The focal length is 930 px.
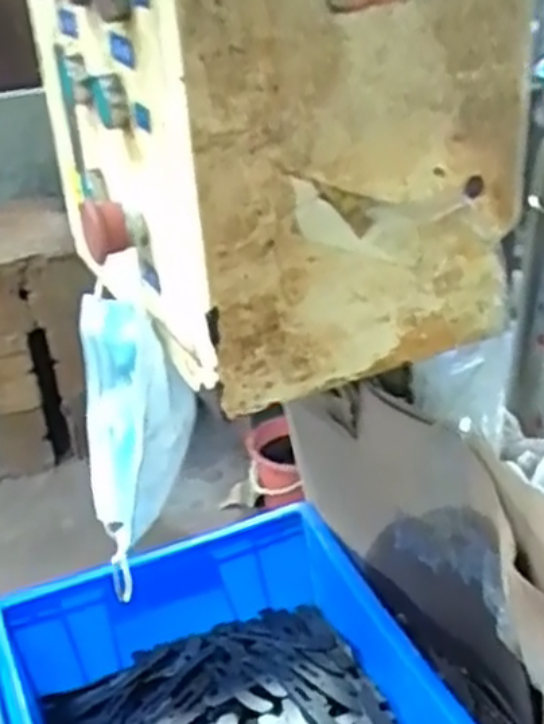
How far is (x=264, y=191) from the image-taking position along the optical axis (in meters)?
0.474

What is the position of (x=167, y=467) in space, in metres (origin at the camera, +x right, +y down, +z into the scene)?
(-0.065, 0.067, 0.587)

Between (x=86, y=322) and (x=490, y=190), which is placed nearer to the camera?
(x=490, y=190)

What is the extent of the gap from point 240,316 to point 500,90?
0.188m

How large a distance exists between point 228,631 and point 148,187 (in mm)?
453

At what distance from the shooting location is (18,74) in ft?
7.286

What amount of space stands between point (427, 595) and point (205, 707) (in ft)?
0.700

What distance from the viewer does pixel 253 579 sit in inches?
34.04

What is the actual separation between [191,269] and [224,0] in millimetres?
279

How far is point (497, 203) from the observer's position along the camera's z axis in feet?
1.769

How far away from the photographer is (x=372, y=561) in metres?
0.787

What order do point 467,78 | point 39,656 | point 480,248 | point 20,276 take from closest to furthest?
point 467,78 → point 480,248 → point 39,656 → point 20,276

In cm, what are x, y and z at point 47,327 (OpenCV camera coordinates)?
(-50.6, -7.7, 213.6)

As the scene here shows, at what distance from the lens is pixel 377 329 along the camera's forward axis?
0.536 m

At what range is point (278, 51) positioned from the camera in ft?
1.477

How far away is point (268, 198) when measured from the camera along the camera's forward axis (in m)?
0.475

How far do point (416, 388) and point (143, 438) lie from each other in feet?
0.853

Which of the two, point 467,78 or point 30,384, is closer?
point 467,78

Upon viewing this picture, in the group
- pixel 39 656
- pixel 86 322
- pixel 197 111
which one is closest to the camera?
pixel 197 111

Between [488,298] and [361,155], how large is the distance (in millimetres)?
136

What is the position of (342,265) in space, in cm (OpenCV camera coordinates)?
(3.9, -5.2, 51.1)

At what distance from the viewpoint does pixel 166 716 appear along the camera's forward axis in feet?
2.580

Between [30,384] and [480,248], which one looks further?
[30,384]
